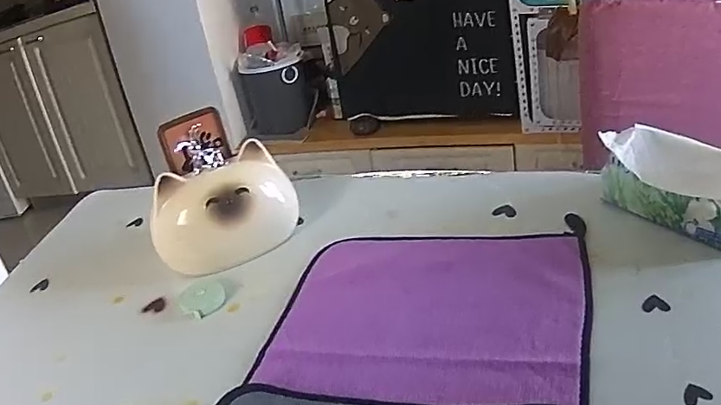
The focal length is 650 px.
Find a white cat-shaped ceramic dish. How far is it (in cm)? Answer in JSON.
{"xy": [214, 218], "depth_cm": 67.7}
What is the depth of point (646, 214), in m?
0.662
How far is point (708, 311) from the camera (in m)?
0.545
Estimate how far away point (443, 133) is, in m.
2.071
